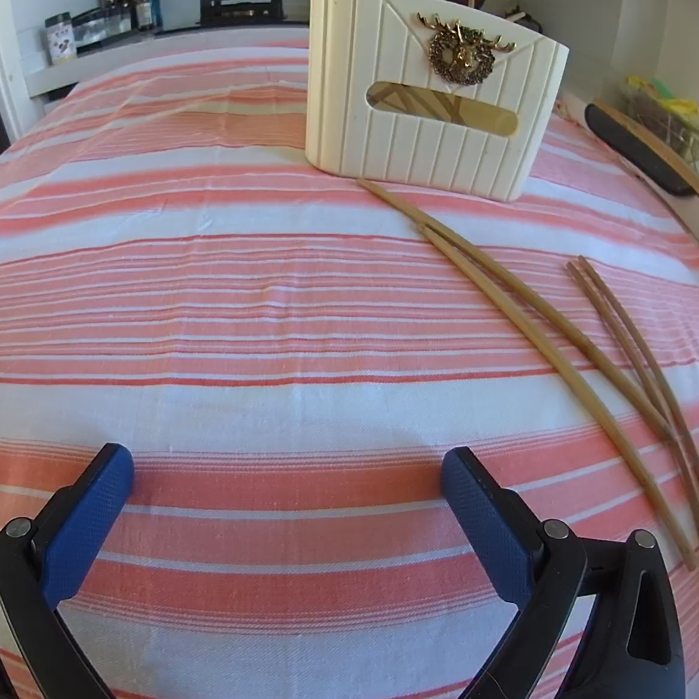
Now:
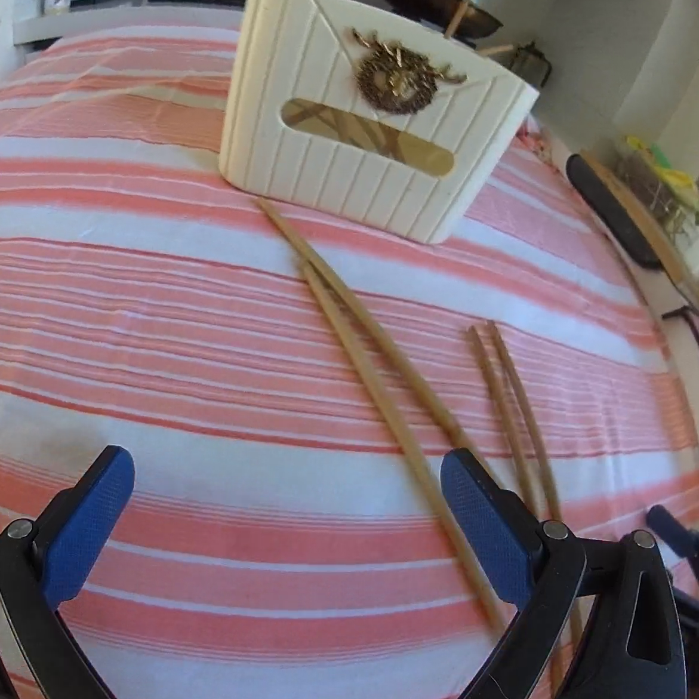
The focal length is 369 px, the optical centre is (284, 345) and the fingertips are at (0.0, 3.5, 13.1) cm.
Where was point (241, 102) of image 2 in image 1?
[326, 92]
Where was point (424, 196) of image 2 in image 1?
[499, 156]
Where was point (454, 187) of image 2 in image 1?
[522, 144]
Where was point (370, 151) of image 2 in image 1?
[448, 121]
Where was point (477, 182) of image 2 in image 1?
[538, 137]
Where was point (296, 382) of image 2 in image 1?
[456, 325]
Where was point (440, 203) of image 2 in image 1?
[513, 161]
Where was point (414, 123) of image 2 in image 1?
[481, 91]
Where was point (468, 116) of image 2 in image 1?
[522, 78]
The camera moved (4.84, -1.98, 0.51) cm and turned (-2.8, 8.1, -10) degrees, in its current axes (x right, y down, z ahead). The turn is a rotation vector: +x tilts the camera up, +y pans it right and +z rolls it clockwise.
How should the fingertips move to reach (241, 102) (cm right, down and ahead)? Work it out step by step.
In image 1: (326, 92)
Lens distortion: too large to triangulate
Depth ≈ 16.5 cm
Right of the camera ≈ -2.3 cm
Down from the camera ≈ -13.0 cm
From the fingertips = (right, down, depth) − fingertips = (-2.3, -13.0, 16.5) − (0.0, 3.5, 13.1) = (-2.3, -16.5, 3.4) cm
Between the fingers? no
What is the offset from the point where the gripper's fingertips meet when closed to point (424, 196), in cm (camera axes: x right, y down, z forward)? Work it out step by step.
In image 1: (499, 156)
Lens distortion: too large to triangulate
Depth ≈ 19.0 cm
Right of the camera ≈ 8.1 cm
Down from the camera ≈ -8.6 cm
From the fingertips = (right, down, depth) − fingertips = (8.1, -8.6, 19.0) − (0.0, 3.5, 13.1) = (8.1, -12.1, 5.9) cm
Between the fingers? no
